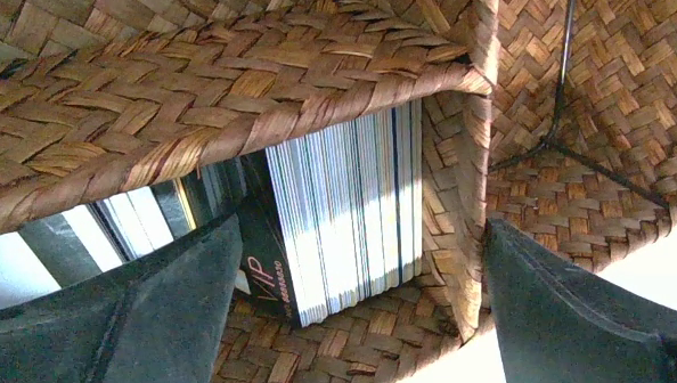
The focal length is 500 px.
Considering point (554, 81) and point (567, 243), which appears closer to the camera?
point (567, 243)

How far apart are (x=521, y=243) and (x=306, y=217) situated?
2.31 inches

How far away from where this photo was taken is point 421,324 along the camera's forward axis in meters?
0.165

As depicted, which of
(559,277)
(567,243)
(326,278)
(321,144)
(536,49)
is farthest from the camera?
(536,49)

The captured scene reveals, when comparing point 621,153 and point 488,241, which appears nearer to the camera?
point 488,241

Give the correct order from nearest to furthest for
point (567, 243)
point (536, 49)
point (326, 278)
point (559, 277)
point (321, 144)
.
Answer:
point (559, 277), point (321, 144), point (326, 278), point (567, 243), point (536, 49)

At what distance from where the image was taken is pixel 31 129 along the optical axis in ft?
0.334

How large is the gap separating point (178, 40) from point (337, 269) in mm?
81

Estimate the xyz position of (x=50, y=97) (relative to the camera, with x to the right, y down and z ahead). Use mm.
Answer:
(-64, -21, 114)

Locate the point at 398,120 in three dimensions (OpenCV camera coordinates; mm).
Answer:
(17, -20, 136)

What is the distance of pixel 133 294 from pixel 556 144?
208 mm

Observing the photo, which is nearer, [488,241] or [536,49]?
[488,241]

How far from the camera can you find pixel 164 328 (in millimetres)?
101

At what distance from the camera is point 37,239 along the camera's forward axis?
15.1 centimetres

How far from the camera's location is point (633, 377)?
5.9 centimetres

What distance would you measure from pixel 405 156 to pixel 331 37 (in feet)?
0.133

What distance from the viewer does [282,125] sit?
0.092 meters

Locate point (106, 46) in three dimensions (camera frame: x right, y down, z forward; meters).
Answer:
(-0.064, -0.040, 0.139)

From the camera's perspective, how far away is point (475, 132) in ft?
0.380

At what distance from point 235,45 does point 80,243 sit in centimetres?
8.1

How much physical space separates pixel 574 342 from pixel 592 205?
0.470 ft

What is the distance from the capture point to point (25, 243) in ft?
0.493

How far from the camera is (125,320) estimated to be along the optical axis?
8.6 centimetres
